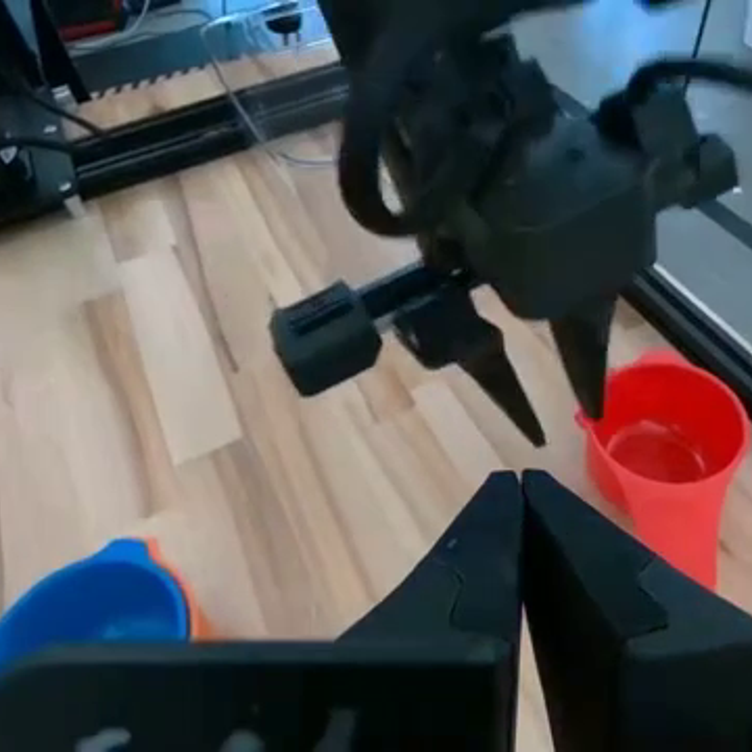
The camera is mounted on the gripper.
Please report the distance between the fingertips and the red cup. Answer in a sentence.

The Euclidean distance from the gripper fingertips to the red cup is 0.275 metres.

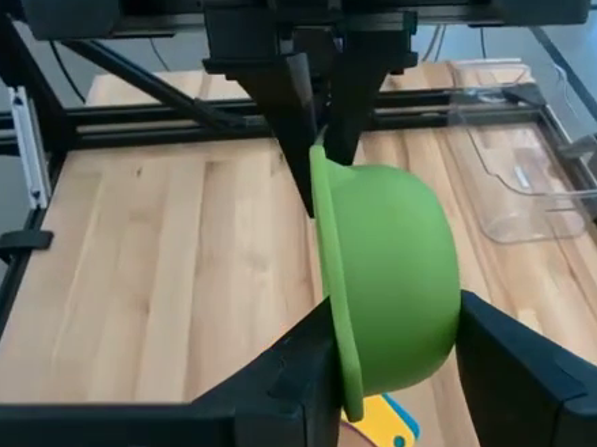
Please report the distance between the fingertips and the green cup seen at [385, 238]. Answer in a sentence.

The Euclidean distance from the gripper fingertips to the green cup is 0.027 metres.

